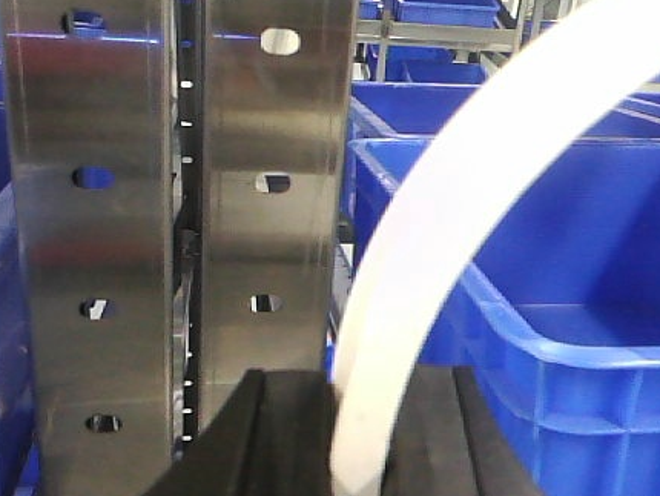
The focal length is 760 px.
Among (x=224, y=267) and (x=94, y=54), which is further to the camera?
(x=224, y=267)

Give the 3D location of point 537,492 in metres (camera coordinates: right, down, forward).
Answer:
(0.022, 0.026, 0.084)

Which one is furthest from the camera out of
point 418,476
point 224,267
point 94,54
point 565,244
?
point 565,244

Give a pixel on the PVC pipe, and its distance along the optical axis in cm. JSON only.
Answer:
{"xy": [545, 83], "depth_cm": 8.7}

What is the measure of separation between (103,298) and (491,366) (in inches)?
6.00

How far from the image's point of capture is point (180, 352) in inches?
10.87

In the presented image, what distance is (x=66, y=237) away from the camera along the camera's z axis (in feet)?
0.817

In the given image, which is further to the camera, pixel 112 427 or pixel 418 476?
pixel 112 427

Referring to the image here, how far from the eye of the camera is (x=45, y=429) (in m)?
0.283

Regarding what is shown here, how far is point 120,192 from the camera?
243mm

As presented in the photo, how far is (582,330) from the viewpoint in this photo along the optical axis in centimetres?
66.3

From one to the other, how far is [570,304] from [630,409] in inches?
17.57

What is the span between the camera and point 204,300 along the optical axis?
0.893 feet

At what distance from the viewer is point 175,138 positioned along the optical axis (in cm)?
25.6

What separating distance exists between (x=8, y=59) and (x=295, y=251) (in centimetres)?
10.8

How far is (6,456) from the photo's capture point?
326 mm

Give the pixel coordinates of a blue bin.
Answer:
(639, 347)

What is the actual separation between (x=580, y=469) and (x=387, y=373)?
219 millimetres

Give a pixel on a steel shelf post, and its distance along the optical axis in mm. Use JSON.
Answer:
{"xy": [100, 177], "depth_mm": 244}

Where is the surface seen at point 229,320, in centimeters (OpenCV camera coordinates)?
(-3.6, 2.6, 27.7)
